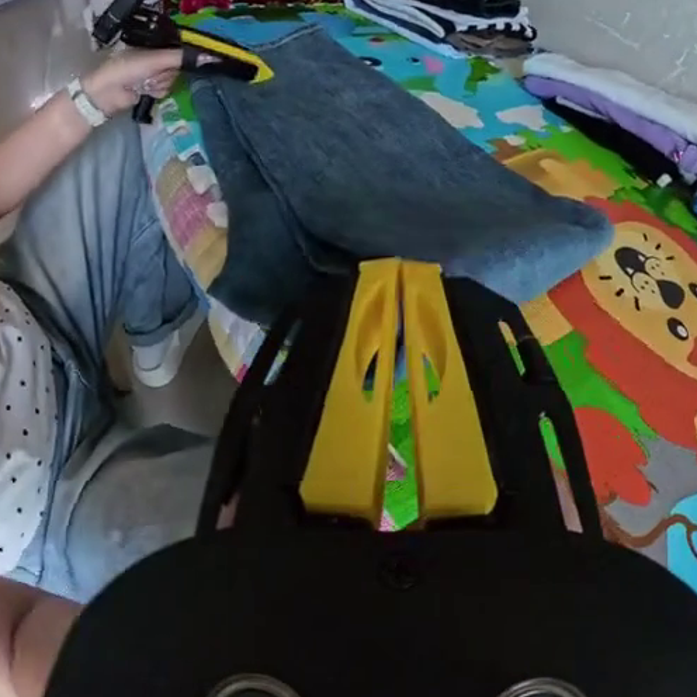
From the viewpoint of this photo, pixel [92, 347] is 55.0cm away.
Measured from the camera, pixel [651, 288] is 38.9cm away.
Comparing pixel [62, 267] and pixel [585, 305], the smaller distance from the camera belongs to pixel [585, 305].
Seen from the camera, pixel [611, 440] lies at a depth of 28.9cm.
